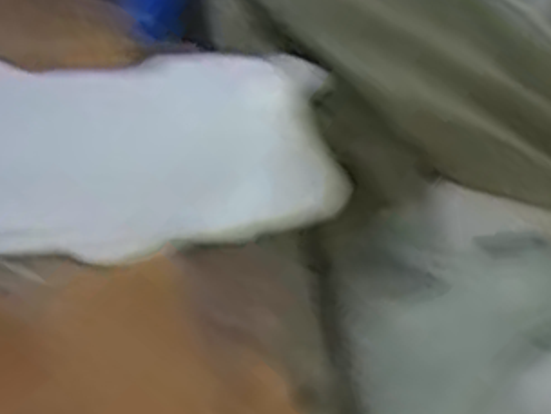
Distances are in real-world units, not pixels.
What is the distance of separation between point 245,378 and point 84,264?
0.12m

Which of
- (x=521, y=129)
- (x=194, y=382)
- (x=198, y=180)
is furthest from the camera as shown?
(x=521, y=129)

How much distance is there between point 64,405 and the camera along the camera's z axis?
1.944ft

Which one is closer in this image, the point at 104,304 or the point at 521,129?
the point at 104,304

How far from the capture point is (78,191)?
2.124ft

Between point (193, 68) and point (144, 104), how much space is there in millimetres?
52

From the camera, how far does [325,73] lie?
79.0 centimetres

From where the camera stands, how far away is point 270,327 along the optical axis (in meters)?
0.64

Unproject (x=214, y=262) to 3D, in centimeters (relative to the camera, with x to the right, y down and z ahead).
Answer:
(-3.5, 3.2, 65.6)

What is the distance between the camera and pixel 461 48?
28.89 inches

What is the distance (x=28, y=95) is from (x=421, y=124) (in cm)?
26.8

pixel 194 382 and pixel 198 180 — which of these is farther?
pixel 198 180

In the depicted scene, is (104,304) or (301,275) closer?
(104,304)

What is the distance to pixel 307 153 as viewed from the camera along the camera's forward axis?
0.74 metres

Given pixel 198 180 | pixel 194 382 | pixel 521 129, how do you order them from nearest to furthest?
pixel 194 382, pixel 198 180, pixel 521 129

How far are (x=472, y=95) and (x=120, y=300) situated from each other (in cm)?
27.4

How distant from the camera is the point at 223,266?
2.152 feet

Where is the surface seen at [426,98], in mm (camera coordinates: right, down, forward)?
(100, -71, 760)

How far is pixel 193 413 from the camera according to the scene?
59.5 cm

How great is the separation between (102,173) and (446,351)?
36.4cm

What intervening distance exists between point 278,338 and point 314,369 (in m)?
0.04

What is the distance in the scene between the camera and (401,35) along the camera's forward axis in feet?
2.42

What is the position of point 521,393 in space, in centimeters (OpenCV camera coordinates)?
(17.9, 13.6, 83.5)
